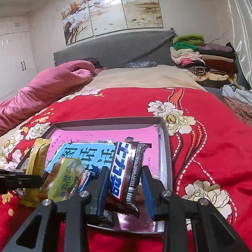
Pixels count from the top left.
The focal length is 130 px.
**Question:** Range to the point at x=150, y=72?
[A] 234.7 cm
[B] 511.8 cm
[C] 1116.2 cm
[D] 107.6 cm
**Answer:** D

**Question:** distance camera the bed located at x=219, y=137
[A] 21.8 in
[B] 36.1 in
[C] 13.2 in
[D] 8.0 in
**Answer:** D

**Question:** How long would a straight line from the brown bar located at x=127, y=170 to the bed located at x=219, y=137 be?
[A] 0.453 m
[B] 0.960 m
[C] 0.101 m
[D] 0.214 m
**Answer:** D

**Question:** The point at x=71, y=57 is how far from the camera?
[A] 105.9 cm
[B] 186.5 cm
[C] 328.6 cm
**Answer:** B

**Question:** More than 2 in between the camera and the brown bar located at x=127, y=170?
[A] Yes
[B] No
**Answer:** A

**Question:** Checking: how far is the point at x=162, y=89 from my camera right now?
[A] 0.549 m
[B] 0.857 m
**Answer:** A

